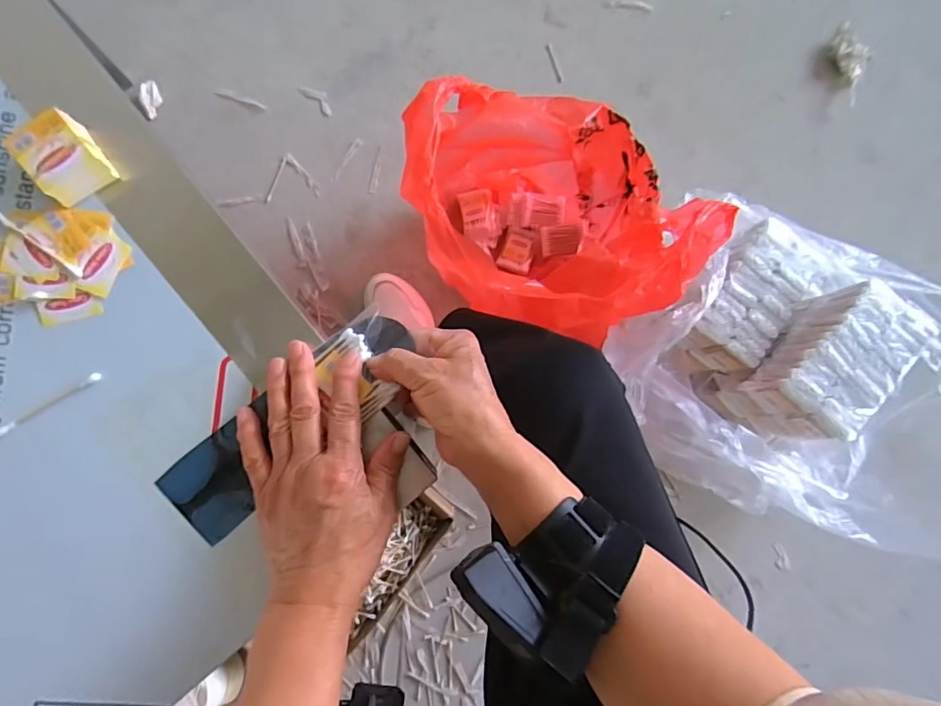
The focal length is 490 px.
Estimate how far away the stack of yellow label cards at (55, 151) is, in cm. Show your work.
Opposite edges: (30, 118), (89, 197)
True size ≈ 6.6 cm
Size in the image = √((89 − 30)² + (197 − 118)²) = 99 px
Depth = focal length × true size ÷ size in the image = 490 × 6.6 ÷ 99 = 32.7 cm
